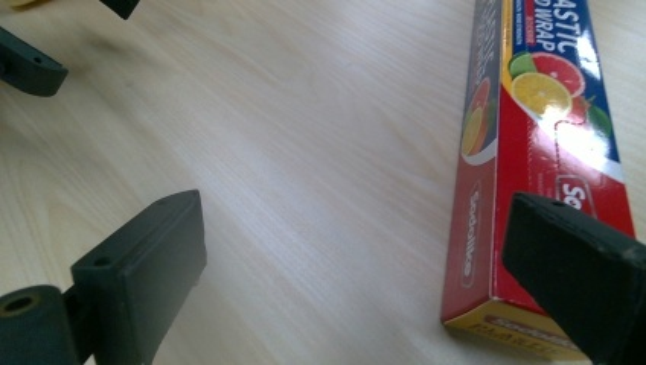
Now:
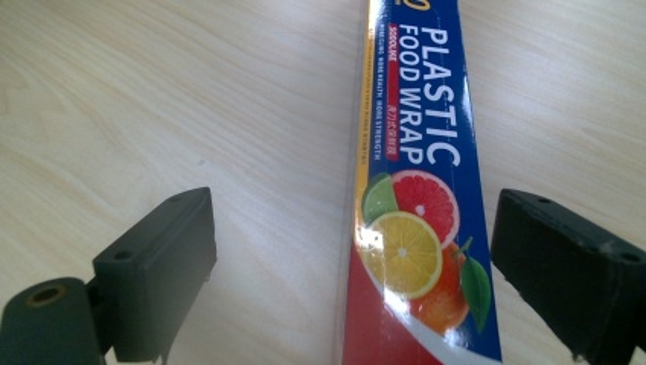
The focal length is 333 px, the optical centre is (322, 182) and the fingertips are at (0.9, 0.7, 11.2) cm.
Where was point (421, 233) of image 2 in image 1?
[555, 86]
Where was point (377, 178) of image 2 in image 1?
[519, 54]
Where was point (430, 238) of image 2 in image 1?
[562, 90]
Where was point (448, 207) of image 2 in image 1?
[576, 77]
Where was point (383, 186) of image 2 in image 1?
[524, 58]
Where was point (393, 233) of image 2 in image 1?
[534, 83]
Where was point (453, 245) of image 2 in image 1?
[580, 97]
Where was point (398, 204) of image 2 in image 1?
[536, 69]
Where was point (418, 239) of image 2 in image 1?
[553, 89]
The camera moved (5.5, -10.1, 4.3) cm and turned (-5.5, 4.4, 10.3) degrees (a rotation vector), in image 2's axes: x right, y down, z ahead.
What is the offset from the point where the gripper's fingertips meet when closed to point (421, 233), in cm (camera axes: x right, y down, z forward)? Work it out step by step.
Match in image 1: (555, 86)
Lens distortion: small
With the camera's turn undone = (555, 86) rotated by (5.5, -4.4, -10.3) degrees = (504, 18)
Disparity in y = 18 − 233 = -215 px
Pixels from centre = 18 − 182 = -164 px
Depth = (focal length × move down − pixels from centre × move ahead) ÷ disparity = (333 × (-10.1) − (-164) × 4.3) ÷ (-215) = (-3363.3 − (-705.2)) ÷ (-215) = -2658.1 ÷ (-215) = 12.4 cm
Right of the camera = (x − centre x) × depth ÷ focal length = (421 − 322) × 12.4 ÷ 333 = 3.7 cm
Down from the camera = (y − centre y) × depth ÷ focal length = (233 − 182) × 12.4 ÷ 333 = 1.9 cm
Offset = (right, down, depth) − fingertips = (3.7, 1.9, 12.4) − (0.9, 0.7, 11.2) = (2.8, 1.2, 1.2) cm
Would the fingertips close on that exact spot? maybe
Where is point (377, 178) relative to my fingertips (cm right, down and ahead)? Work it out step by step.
Match in image 1: (519, 54)
Lens distortion: small
With the camera's turn undone = (519, 54) rotated by (5.5, -4.4, -10.3) degrees = (466, -10)
Disparity in y = -10 − 178 = -188 px
Pixels from centre = -10 − 182 = -192 px
Depth = (focal length × move down − pixels from centre × move ahead) ÷ disparity = (333 × (-10.1) − (-192) × 4.3) ÷ (-188) = (-3363.3 − (-825.6)) ÷ (-188) = -2537.7 ÷ (-188) = 13.5 cm
Right of the camera = (x − centre x) × depth ÷ focal length = (377 − 322) × 13.5 ÷ 333 = 2.2 cm
Down from the camera = (y − centre y) × depth ÷ focal length = (178 − 182) × 13.5 ÷ 333 = -0.2 cm
Offset = (right, down, depth) − fingertips = (2.2, -0.2, 13.5) − (0.9, 0.7, 11.2) = (1.3, -0.9, 2.3) cm
Would the fingertips close on that exact spot? no
